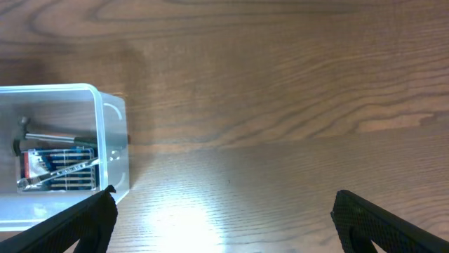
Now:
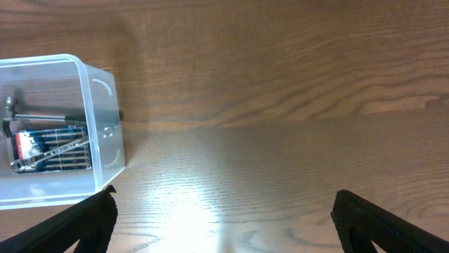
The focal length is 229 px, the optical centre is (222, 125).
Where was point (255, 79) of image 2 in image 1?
[253, 101]
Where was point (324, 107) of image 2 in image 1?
[321, 127]
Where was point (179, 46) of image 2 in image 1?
[179, 72]
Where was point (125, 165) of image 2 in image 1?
[129, 188]
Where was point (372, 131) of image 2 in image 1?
[370, 149]
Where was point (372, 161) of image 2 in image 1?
[371, 179]
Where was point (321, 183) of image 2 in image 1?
[322, 202]
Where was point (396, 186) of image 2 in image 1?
[397, 204]
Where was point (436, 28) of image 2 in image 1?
[424, 50]
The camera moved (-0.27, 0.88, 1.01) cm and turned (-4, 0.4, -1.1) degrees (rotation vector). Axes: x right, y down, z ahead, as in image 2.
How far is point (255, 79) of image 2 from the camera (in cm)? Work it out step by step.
Same point in image 1: (253, 101)
Lens distortion: small
With the camera's turn undone = (253, 101) rotated by (4, -0.4, 1.1) degrees = (252, 85)
Disparity in y = 85 − 79 = 6 px, too small to triangulate
Depth ≈ 35.9 cm
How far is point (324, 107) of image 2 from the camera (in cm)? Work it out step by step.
Same point in image 1: (321, 127)
Lens distortion: small
With the camera's turn undone = (321, 127) rotated by (4, -0.4, 1.1) degrees = (319, 113)
Disparity in y = 113 − 107 = 6 px, too small to triangulate
Depth ≈ 36.0 cm
